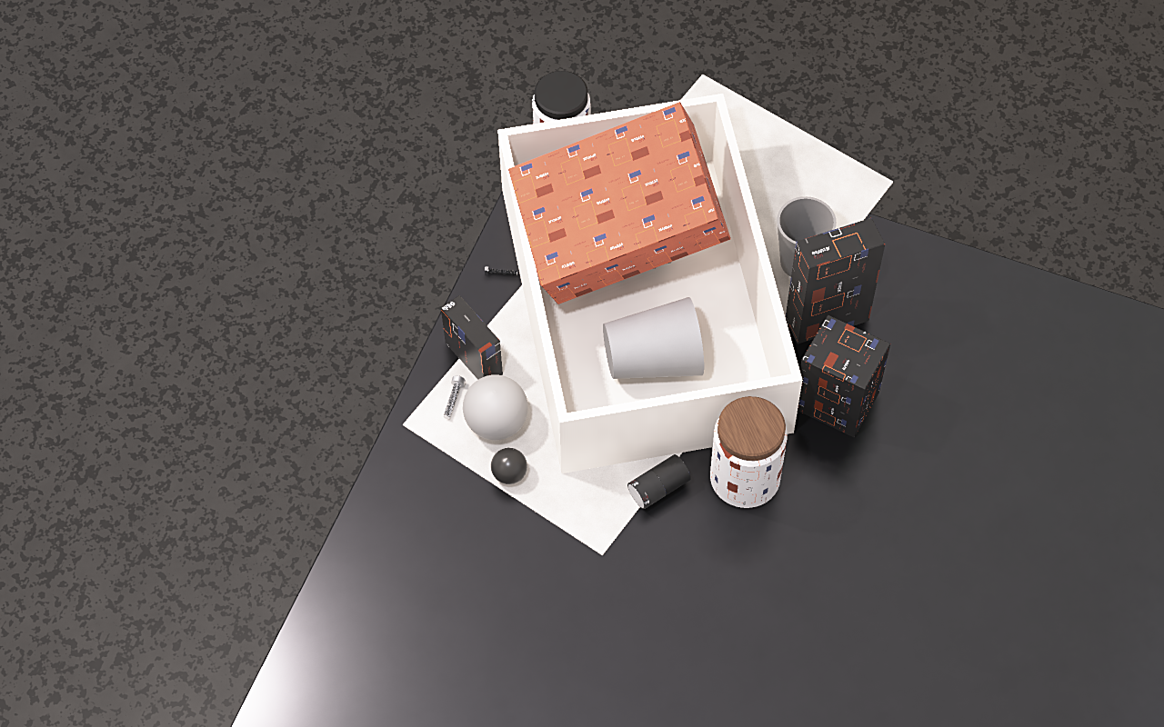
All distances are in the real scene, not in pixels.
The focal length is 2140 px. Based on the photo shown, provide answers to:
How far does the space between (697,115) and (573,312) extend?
0.873 ft

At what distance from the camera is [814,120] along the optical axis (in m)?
3.469

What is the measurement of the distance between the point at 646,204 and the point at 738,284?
7.77 inches

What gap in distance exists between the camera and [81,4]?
141.71 inches

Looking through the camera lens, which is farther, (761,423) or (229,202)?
(229,202)

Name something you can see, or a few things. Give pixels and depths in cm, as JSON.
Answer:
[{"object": "bolt", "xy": [457, 384], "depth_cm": 237.8}, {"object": "cup", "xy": [801, 225], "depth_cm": 244.3}]

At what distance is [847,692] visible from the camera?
2.210m

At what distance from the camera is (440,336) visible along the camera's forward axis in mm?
2423

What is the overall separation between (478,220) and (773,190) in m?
0.950

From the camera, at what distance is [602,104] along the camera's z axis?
3489 mm

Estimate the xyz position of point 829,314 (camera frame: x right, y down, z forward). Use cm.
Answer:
(27.5, -5.4, 237.8)

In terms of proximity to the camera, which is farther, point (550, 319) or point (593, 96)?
point (593, 96)

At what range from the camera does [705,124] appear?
2466 millimetres

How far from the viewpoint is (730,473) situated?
2.248 m

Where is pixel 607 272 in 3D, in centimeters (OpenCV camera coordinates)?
(2.8, -9.9, 232.4)

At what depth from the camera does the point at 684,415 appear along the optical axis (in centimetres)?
227.1

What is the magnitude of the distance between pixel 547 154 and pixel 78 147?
4.421ft

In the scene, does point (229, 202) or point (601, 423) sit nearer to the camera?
point (601, 423)
